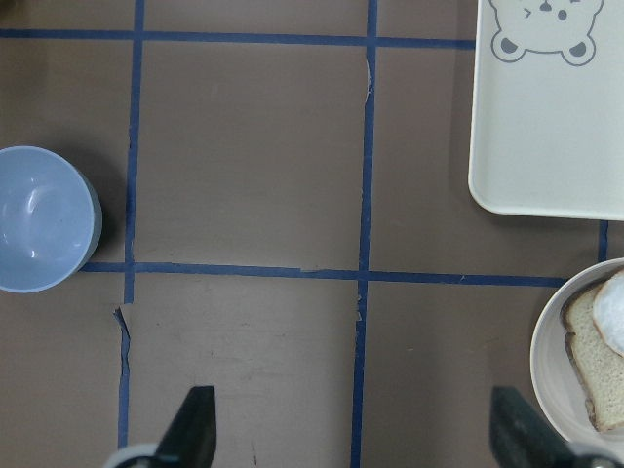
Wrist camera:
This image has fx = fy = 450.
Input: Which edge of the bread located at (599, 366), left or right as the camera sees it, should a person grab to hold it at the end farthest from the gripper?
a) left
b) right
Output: b
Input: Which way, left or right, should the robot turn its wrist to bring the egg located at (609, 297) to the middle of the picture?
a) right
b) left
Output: a
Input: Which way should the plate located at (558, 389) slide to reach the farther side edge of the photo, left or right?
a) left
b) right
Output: a
